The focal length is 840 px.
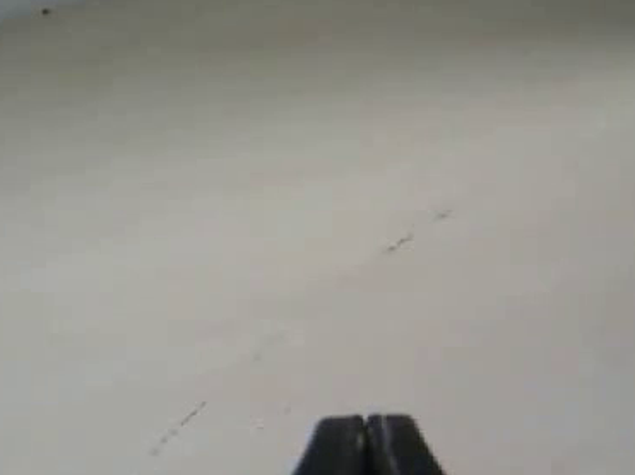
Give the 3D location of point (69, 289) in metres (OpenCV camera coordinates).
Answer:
(-0.117, 0.025, 0.407)

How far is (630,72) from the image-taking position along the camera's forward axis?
0.418 meters

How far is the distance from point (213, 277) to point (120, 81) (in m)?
0.216

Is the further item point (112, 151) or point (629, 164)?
point (112, 151)

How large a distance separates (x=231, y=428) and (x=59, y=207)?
0.197m

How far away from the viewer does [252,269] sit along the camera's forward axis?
0.384 metres

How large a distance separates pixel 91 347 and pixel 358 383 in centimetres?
12.7

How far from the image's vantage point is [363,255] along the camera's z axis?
1.217 ft

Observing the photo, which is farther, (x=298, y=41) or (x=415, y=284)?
(x=298, y=41)

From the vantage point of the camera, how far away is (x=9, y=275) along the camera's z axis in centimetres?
42.6

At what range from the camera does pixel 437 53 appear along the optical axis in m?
0.478

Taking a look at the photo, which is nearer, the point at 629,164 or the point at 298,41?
the point at 629,164

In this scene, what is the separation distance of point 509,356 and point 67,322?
0.202 meters

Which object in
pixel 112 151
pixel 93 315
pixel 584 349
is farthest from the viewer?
pixel 112 151

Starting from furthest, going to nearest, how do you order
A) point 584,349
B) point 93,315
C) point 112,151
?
1. point 112,151
2. point 93,315
3. point 584,349

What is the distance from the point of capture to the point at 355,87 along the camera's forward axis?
47.3 cm

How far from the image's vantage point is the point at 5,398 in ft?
1.190

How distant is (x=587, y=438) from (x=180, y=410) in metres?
0.154

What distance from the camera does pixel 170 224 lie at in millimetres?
424

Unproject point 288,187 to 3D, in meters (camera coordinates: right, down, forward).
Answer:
(-0.014, -0.025, 0.422)

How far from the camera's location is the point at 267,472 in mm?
300

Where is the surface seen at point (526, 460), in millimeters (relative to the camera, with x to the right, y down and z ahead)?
(69, 74, 276)
